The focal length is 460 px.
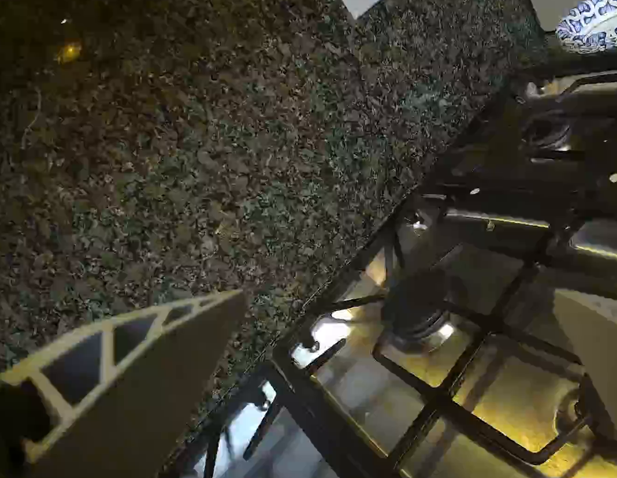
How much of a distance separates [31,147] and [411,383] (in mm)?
436

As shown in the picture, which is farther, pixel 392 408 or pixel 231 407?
pixel 231 407

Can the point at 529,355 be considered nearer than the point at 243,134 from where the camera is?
Yes

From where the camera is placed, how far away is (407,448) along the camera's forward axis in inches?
13.83

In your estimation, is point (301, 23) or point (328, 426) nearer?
point (328, 426)

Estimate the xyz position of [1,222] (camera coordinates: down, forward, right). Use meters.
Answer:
(-0.012, 0.472, -0.315)

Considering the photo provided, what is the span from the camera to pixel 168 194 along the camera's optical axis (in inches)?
21.13

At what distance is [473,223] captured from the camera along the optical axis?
0.489m

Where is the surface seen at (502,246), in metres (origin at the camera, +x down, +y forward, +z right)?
(0.012, 0.435, 0.191)

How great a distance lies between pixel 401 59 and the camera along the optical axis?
0.631 m

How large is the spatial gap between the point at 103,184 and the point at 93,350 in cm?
46.8

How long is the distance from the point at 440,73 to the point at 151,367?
0.683 meters

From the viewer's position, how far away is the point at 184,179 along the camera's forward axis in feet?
1.773

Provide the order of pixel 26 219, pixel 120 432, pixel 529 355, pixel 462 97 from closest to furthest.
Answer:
pixel 120 432
pixel 529 355
pixel 26 219
pixel 462 97

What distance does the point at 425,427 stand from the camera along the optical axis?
0.354 meters

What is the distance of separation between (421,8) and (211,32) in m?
0.321

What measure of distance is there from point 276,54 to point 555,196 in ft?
1.231

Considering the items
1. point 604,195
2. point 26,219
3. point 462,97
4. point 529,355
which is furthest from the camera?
point 462,97

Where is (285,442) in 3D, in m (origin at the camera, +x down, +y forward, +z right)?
(0.195, 0.451, -0.025)

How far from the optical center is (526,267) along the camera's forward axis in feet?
1.279

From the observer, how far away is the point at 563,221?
0.395 metres

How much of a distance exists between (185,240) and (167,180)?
7.2 centimetres

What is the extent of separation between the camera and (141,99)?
1.654 ft
